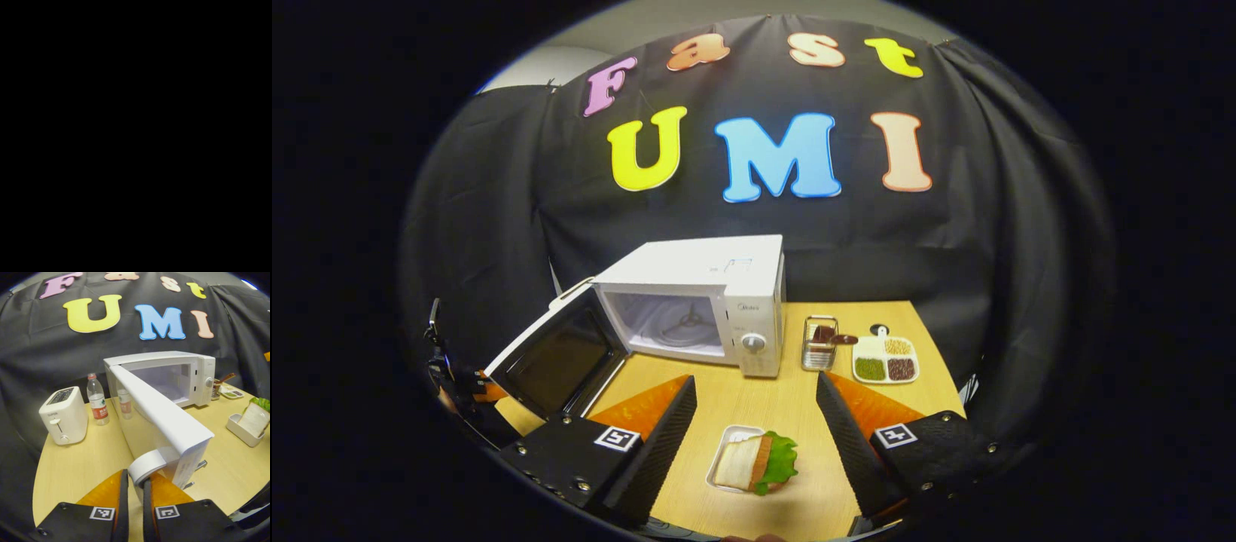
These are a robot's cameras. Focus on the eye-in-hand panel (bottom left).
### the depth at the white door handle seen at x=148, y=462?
12.2cm

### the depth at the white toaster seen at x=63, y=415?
37.3cm

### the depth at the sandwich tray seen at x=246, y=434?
33.2cm

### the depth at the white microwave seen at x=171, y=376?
65.8cm

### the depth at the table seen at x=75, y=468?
33.0cm

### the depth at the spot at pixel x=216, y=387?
60.9cm

